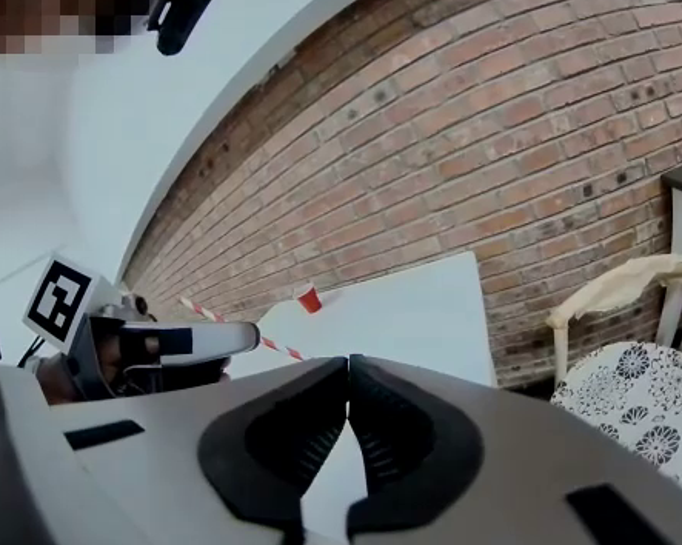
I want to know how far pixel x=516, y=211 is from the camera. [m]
0.493
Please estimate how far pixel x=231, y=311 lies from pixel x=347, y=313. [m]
0.886
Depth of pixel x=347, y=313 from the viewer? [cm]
66.7
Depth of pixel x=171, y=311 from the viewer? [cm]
175.8
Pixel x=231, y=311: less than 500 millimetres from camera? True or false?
False
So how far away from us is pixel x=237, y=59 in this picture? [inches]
16.1
